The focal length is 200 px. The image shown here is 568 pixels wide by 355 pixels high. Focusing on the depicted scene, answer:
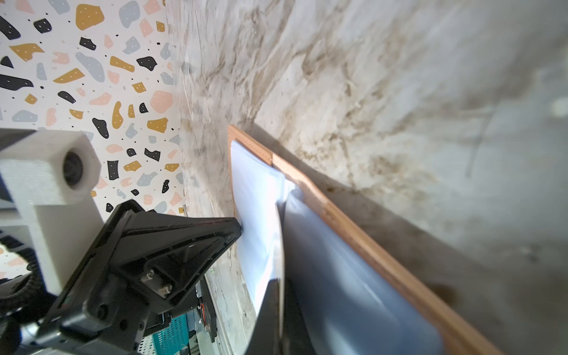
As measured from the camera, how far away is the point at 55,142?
0.103 metres

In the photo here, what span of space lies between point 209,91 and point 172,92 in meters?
0.446

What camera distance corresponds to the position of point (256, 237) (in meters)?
0.143

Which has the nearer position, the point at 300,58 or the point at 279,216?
the point at 300,58

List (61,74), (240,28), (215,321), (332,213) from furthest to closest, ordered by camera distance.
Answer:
(61,74), (215,321), (240,28), (332,213)

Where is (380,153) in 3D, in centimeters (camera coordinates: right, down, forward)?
(3.0, -0.6, 6.0)

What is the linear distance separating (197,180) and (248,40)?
28.3 cm

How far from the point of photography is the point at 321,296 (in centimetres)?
8.1

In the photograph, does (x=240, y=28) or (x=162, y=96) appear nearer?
(x=240, y=28)

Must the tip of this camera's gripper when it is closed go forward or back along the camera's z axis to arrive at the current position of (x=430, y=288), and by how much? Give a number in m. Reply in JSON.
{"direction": "back", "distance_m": 0.042}

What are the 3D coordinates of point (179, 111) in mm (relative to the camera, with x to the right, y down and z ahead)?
(-238, -143, 468)

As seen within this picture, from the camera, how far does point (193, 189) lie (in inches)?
16.24

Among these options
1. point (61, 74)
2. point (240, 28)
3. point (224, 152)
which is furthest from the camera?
point (61, 74)

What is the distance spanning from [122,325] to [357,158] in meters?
0.178

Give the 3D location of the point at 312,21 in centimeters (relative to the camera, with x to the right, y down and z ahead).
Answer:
(1.3, -5.7, 7.8)

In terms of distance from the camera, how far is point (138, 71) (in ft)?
1.723

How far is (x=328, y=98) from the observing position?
0.076 meters

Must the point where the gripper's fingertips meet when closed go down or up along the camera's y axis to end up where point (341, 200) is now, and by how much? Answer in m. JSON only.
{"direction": "up", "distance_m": 0.042}

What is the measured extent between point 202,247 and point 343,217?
12.8 cm

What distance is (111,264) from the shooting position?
4.82 inches

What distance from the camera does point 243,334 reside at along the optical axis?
0.705 feet

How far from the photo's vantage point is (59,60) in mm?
456

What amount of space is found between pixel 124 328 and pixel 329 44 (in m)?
0.194

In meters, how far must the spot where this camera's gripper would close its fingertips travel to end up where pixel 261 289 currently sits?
0.059

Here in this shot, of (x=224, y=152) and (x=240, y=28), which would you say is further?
(x=224, y=152)

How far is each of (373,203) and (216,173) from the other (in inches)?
7.84

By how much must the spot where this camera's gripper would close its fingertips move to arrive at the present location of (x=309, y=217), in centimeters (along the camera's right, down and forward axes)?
(1.3, -3.4, -1.0)
